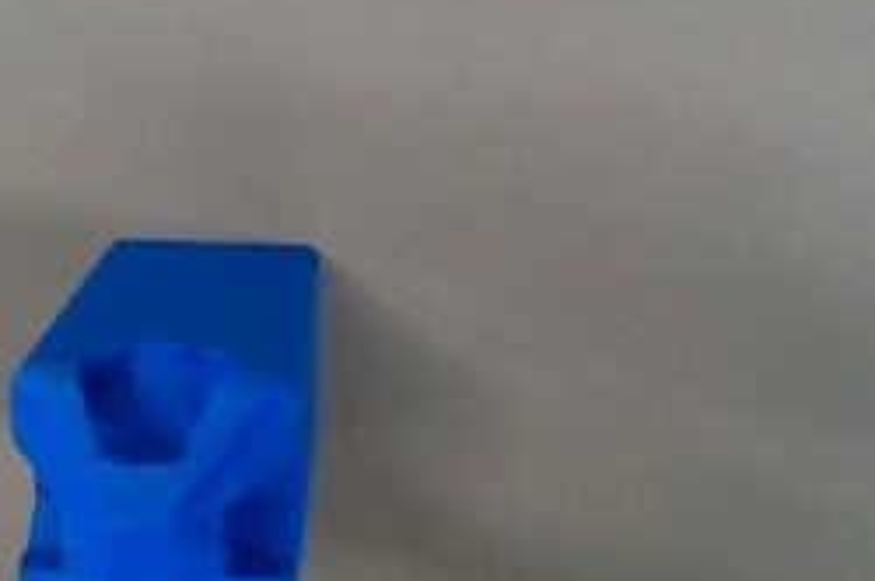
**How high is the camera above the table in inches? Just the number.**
11

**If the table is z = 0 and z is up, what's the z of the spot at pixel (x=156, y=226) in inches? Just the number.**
0

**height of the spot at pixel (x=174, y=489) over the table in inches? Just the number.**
3

